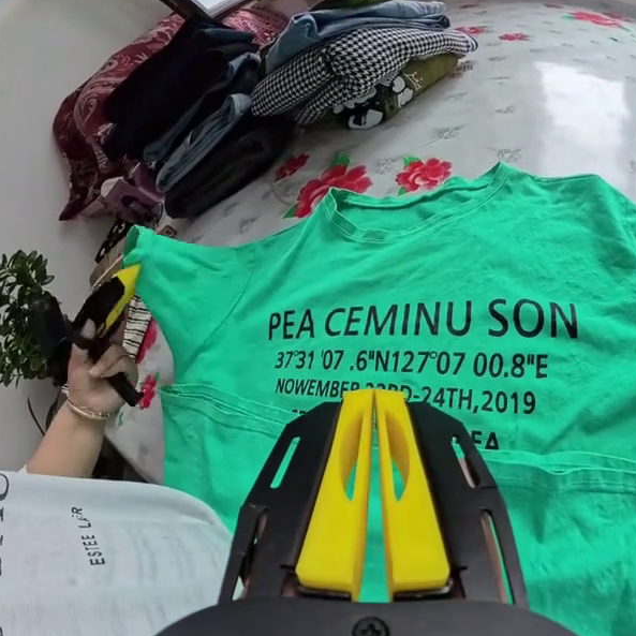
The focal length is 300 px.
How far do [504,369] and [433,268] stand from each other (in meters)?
0.137

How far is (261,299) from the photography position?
445 mm

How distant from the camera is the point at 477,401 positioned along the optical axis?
9.28 inches

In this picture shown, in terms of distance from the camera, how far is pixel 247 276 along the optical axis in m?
0.489

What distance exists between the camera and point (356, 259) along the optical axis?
1.280 ft

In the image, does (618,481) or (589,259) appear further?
(589,259)

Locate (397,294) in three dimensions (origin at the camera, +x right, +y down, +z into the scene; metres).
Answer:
(0.088, -0.028, 0.333)

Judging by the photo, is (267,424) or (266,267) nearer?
(267,424)

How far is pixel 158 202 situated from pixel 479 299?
1116mm

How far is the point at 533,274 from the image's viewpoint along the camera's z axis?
0.256 meters

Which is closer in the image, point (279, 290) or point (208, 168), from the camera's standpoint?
point (279, 290)

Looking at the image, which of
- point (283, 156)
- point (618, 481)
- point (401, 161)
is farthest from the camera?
point (283, 156)

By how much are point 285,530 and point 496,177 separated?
416 mm

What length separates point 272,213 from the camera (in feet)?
1.859

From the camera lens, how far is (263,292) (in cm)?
44.8

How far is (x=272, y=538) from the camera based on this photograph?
2.24 inches

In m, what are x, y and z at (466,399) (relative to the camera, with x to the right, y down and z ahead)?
(0.134, 0.069, 0.242)

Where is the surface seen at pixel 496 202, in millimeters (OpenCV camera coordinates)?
(204, -151, 318)

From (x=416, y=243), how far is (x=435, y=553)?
34.3cm

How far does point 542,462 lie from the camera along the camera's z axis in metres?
0.175

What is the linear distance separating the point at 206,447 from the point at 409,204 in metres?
0.440

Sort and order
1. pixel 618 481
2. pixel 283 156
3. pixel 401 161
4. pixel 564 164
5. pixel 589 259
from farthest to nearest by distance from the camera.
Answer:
pixel 283 156 → pixel 401 161 → pixel 564 164 → pixel 589 259 → pixel 618 481

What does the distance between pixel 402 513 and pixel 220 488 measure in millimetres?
364
